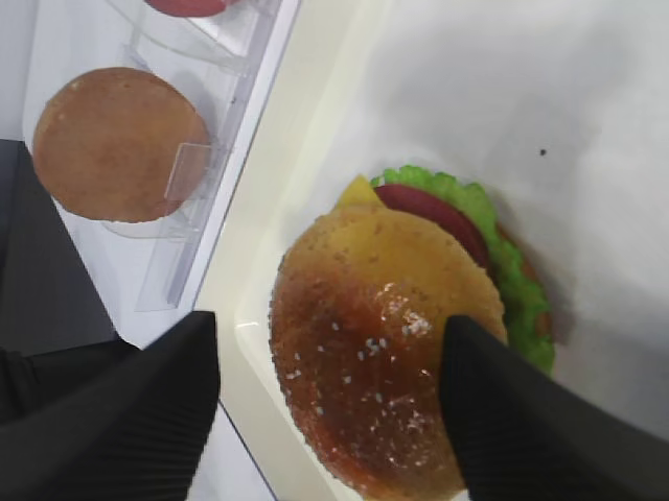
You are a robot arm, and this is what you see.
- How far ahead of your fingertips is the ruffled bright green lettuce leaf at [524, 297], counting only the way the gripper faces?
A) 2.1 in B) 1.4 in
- B) 1.4 in
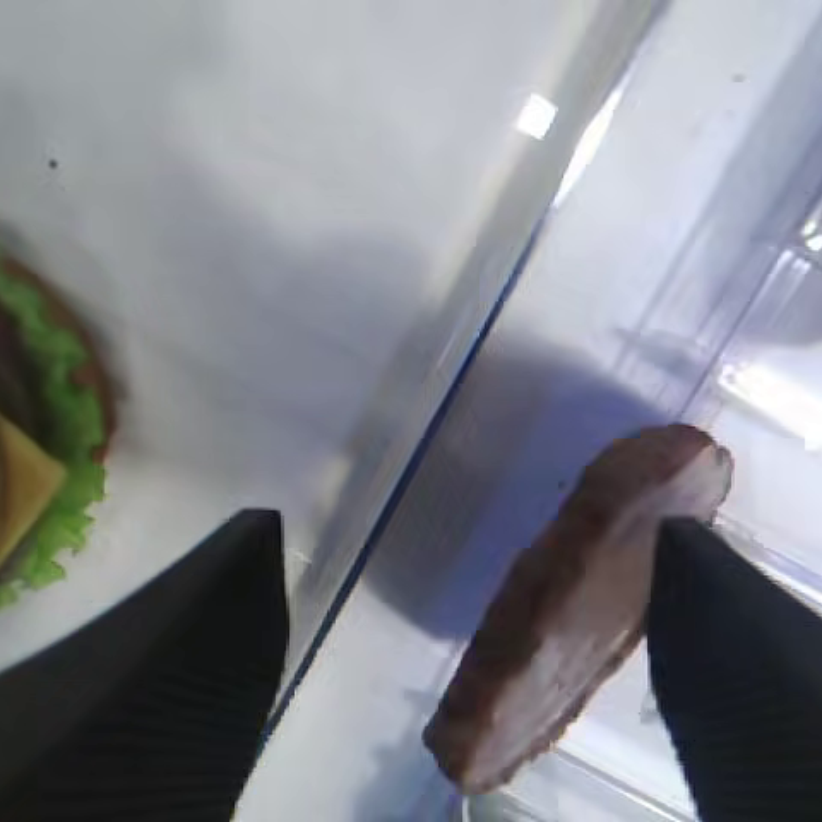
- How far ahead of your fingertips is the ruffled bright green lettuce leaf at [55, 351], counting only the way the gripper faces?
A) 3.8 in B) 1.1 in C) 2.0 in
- A) 3.8 in
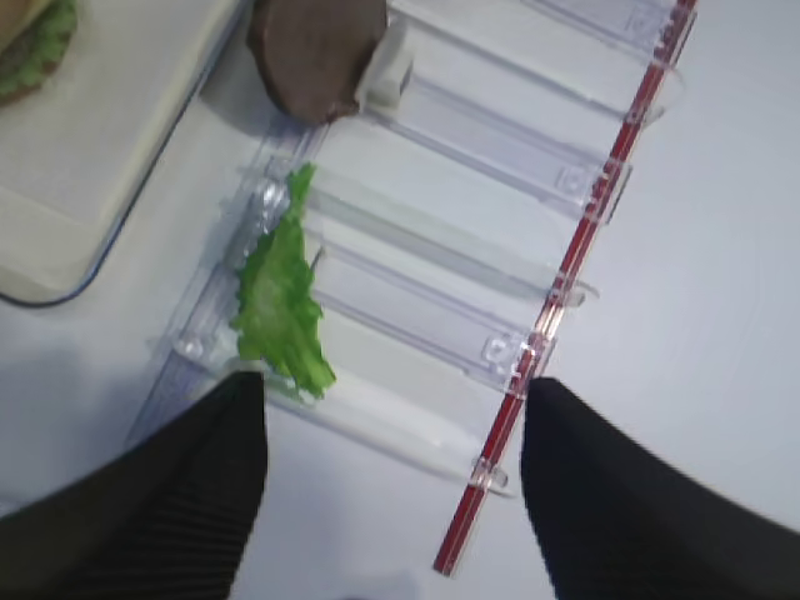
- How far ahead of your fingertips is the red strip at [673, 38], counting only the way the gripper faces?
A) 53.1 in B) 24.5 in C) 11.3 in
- C) 11.3 in
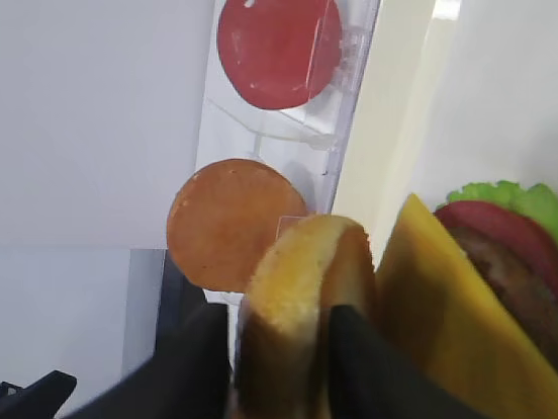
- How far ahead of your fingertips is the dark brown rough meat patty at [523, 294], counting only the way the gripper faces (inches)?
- 0.4 in
